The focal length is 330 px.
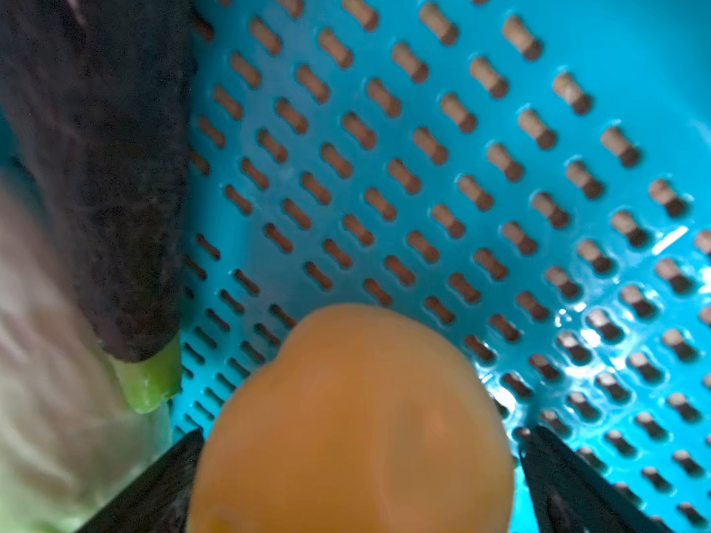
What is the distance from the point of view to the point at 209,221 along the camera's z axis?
0.100 m

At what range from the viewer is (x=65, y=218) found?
0.075 m

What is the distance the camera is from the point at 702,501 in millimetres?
92

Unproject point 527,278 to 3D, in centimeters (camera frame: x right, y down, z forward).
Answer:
(4.4, 0.3, 8.3)

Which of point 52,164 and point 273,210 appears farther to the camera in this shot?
point 273,210

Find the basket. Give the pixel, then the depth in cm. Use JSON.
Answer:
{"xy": [520, 174], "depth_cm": 7.5}

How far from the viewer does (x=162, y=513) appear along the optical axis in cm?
7.8

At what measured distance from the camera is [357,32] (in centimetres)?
7.4

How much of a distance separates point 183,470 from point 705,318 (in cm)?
13.1

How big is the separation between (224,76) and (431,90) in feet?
0.172

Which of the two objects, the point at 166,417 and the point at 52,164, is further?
the point at 166,417

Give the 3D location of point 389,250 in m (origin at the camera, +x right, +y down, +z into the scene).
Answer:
(0.009, -0.004, 0.089)

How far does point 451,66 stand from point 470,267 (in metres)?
0.045

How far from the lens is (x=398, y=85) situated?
0.075 m

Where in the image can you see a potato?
(351, 461)

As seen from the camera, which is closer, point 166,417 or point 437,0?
point 437,0

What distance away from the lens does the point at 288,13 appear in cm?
7.6

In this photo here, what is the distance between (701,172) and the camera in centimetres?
6.6

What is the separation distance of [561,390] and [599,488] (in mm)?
26
